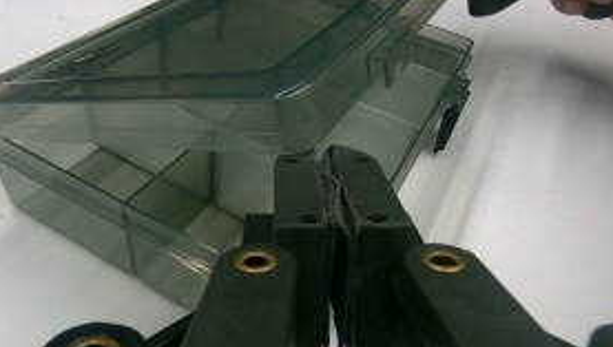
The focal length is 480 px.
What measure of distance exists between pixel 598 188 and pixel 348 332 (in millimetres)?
222

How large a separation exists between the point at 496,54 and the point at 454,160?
150 mm

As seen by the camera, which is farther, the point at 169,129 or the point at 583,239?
the point at 583,239

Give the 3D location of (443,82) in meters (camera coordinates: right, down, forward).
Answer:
(0.063, -0.042, 0.229)

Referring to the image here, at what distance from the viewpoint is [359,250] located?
0.269ft

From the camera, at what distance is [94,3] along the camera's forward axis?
31.9 cm

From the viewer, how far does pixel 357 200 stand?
89mm

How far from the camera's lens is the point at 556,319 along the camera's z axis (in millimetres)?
185

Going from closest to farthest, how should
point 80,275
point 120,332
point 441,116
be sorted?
point 120,332
point 80,275
point 441,116

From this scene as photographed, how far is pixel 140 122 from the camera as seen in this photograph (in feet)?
0.400

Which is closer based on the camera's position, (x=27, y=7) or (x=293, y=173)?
(x=293, y=173)

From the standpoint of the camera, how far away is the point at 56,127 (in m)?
0.143

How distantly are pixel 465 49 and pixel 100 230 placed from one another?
0.673 feet

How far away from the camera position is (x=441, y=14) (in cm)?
40.3

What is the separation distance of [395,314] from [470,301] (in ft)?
0.062

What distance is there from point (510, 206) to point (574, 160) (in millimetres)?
69

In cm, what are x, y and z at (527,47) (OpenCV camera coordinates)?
(17.0, -9.7, 38.3)

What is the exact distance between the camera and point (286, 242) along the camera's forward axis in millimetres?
80

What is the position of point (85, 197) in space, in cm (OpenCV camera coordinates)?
(-6.7, 0.7, 14.3)

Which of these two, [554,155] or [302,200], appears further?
[554,155]

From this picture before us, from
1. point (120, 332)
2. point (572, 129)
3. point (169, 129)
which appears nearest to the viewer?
point (120, 332)

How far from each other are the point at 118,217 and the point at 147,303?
0.038 m

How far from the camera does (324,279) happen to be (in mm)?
83
